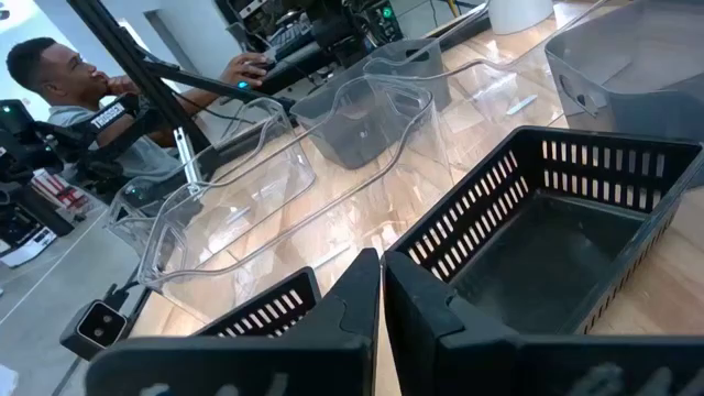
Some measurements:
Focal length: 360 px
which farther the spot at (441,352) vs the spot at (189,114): The spot at (189,114)
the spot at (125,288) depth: 44 cm
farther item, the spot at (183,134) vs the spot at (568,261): The spot at (183,134)
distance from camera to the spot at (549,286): 22 cm
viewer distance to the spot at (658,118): 21 cm
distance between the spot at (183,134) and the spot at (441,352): 72 cm
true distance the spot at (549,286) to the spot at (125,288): 47 cm
